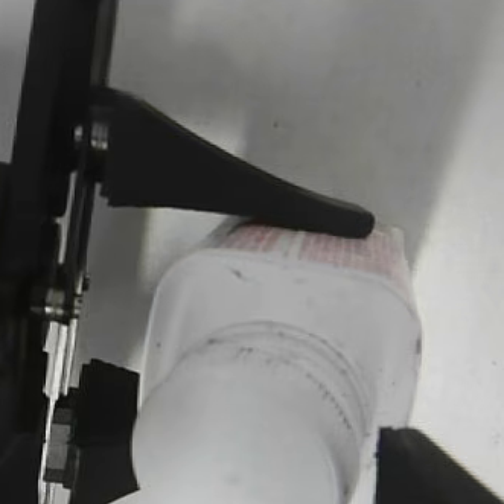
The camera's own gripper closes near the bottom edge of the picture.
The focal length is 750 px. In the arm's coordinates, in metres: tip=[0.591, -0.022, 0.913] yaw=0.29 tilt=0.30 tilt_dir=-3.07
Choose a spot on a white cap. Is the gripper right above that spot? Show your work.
White cap: at (250, 434)
Going straight down, the gripper lands at: (217, 469)
Offset right in the picture ≈ 0.005 m
Offset up in the picture ≈ 0.007 m
Picture right, in the arm's axes = (cos(yaw), sin(yaw)) = (cos(0.29), sin(0.29)) = (0.958, 0.286)
Picture up, in the arm's axes = (-sin(yaw), cos(yaw)) = (-0.286, 0.958)
Move = offset right × picture right + offset up × picture up = 0.005 × (0.958, 0.286) + 0.007 × (-0.286, 0.958) = (0.003, 0.008) m
Target = tip + move = (0.591, -0.022) + (0.003, 0.008) = (0.594, -0.014) m
Distance to move = √(0.003² + 0.008²) = 0.009 m
Lined up (within 0.02 m)? 0.009 < 0.02, so yes
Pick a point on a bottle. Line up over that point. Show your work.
Bottle: at (283, 341)
Going straight down, the gripper lands at: (217, 469)
Offset right in the picture ≈ 0.008 m
Offset up in the picture ≈ 0.019 m
Picture right, in the arm's axes = (cos(yaw), sin(yaw)) = (cos(0.29), sin(0.29)) = (0.958, 0.286)
Picture up, in the arm's axes = (-sin(yaw), cos(yaw)) = (-0.286, 0.958)
Move = offset right × picture right + offset up × picture up = 0.008 × (0.958, 0.286) + 0.019 × (-0.286, 0.958) = (0.002, 0.020) m
Target = tip + move = (0.591, -0.022) + (0.002, 0.020) = (0.593, -0.002) m
Distance to move = √(0.002² + 0.020²) = 0.02010 m
Lined up already (within 0.02 m)? 0.02010 ≥ 0.02, so no
